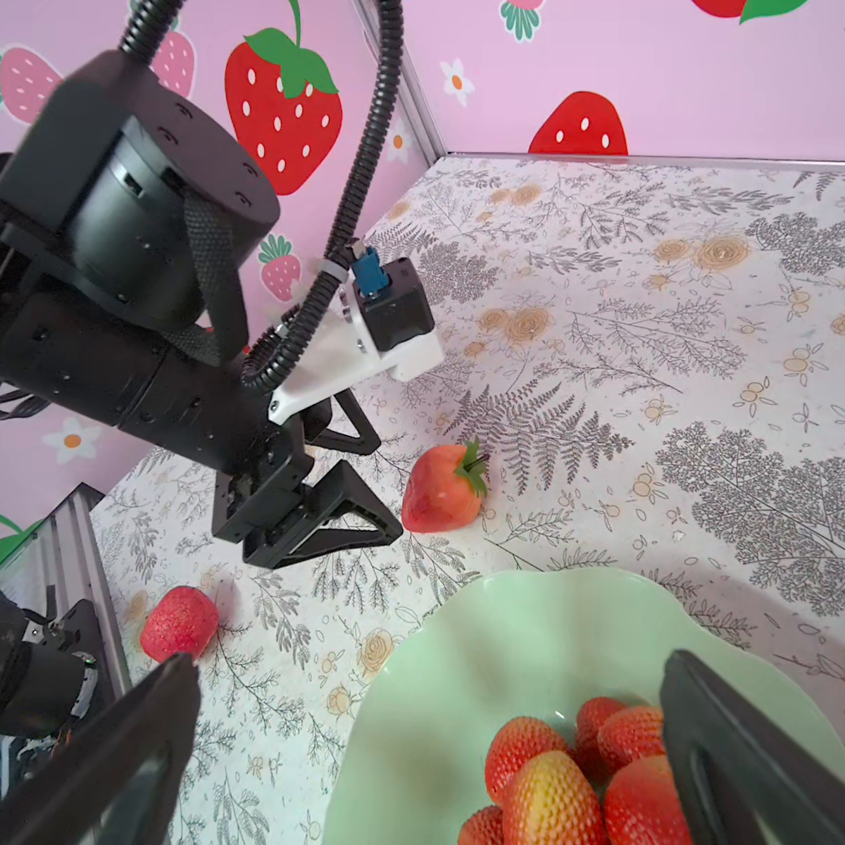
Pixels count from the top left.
**To grab the pale green fruit bowl @ <539, 641>, do I steer left or right? Tell me briefly.**
Easy: right.

